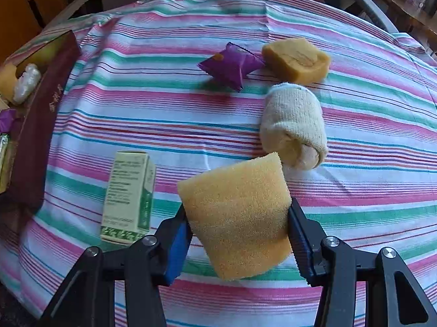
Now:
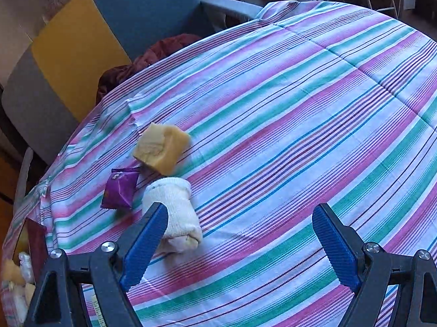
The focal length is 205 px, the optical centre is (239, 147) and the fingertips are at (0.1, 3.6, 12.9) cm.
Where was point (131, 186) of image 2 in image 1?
[246, 71]
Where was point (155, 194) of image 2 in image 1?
[301, 95]
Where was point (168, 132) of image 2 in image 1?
[322, 58]
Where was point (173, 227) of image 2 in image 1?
[316, 137]
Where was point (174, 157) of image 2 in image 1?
[311, 79]
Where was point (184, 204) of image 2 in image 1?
[323, 124]
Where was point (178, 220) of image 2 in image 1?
[321, 134]
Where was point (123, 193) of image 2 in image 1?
[243, 69]
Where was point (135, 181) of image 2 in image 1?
[251, 70]
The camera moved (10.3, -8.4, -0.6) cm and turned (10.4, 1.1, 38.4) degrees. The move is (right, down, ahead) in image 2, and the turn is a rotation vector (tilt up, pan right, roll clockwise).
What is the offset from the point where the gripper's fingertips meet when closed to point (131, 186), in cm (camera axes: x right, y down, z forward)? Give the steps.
Match in image 1: (246, 71)
Lens distortion: too large to triangulate
Estimated depth ~ 23.4 cm
Right of the camera ~ -13.9 cm
Down from the camera ~ 5.1 cm
Offset = (right, down, depth) - fingertips = (-13.9, 5.1, 23.4) - (0.1, 3.6, 12.9) = (-14.0, 1.5, 10.5) cm
Between the fingers? no
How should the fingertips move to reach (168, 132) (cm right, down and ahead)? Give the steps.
Match in image 1: (322, 58)
Lens distortion: large, but it has little effect on this depth
Without the rotation = (322, 58) rotated by (-10.4, -1.1, -38.4) degrees = (256, 70)
Parallax in x = 256 - 168 = 88 px
Pixels from centre = 256 - 239 = 17 px
Depth = (focal length * move right - pixels from centre * move ahead) / parallax = (205 * 10.3 - 17 * (-0.6)) / 88 = (2111.5 - (-10.2)) / 88 = 2121.7 / 88 = 24.1 cm
Right of the camera ~ -8.8 cm
Down from the camera ~ -1.8 cm
Offset = (right, down, depth) - fingertips = (-8.8, -1.8, 24.1) - (0.1, 3.6, 12.9) = (-8.9, -5.4, 11.2) cm
Between the fingers? no
